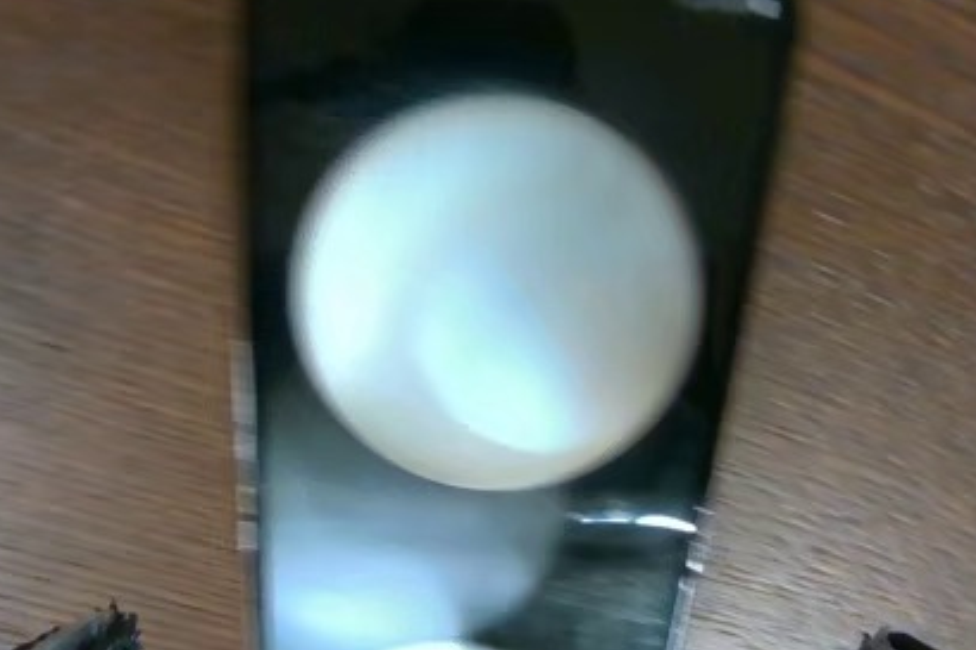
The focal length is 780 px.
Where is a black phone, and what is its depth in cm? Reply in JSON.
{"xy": [653, 44], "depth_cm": 10.5}
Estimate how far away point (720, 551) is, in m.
0.135
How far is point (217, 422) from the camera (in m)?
0.122
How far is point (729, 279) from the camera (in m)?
0.118
